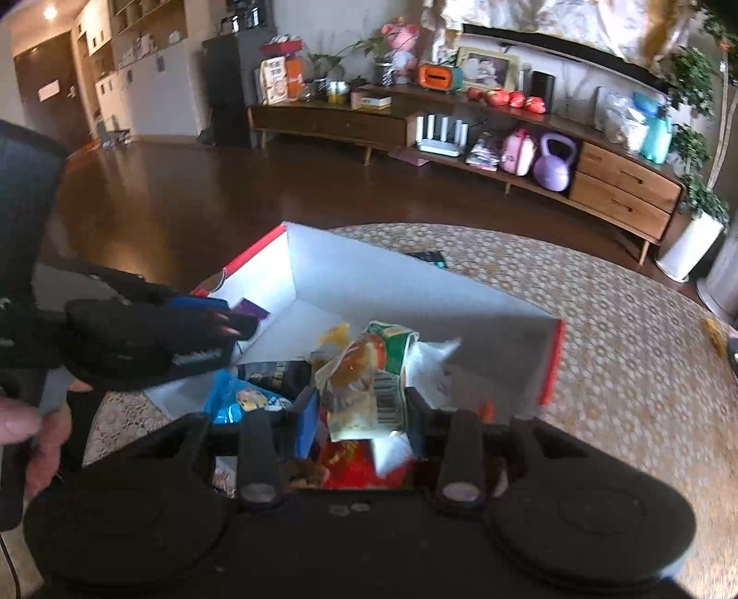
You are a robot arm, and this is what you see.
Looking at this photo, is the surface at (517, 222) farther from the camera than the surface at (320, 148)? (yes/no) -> No.
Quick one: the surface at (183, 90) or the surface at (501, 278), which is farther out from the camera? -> The surface at (183, 90).
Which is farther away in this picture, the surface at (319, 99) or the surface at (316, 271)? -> The surface at (319, 99).
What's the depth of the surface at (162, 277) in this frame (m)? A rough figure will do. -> 1.3 meters.
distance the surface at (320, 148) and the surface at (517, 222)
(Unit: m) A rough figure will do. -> 1.3 meters.
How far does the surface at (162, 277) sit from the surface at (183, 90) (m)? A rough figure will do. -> 2.0 meters.
